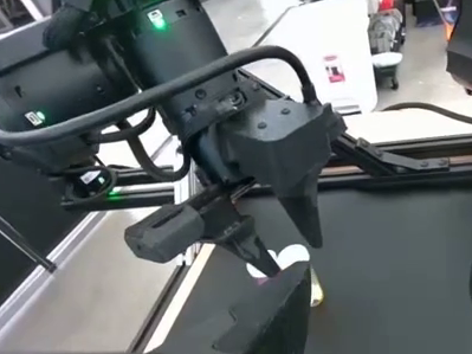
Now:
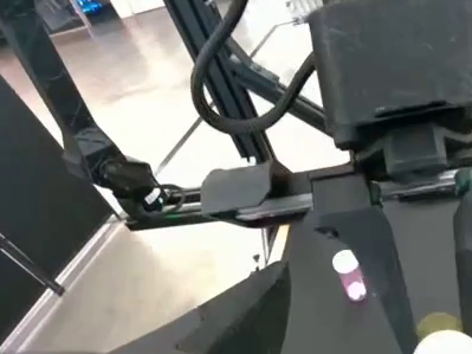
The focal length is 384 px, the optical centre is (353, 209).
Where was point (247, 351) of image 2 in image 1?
on the gripper
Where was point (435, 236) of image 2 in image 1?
[386, 236]
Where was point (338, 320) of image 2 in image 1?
hidden
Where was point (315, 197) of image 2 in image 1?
moved
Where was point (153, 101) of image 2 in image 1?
hidden
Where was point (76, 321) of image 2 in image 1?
[64, 299]
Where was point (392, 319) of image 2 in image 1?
moved
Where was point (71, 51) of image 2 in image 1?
hidden
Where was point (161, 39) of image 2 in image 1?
hidden
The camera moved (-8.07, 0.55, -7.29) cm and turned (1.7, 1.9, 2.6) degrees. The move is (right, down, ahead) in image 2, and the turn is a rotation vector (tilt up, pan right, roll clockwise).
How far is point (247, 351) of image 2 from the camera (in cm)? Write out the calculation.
Match in image 1: it moves with the camera, so can't triangulate
Depth ≈ 7.5 cm
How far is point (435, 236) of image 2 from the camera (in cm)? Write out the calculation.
Match in image 1: (386, 236)
Lens distortion: small
Corrected for the turn = (386, 236) rotated by (-1.7, -1.9, -2.6) degrees = (375, 246)
Parallax in x = 375 - 435 = -60 px
Pixels from centre = 375 - 353 = 22 px
Depth = (focal length × move right - pixels from centre × move ahead) / parallax = (384 × (-8.07) - 22 × (-7.29)) / (-60) = (-3098.88 - (-160.38)) / (-60) = -2938.5 / (-60) = 49.0 cm
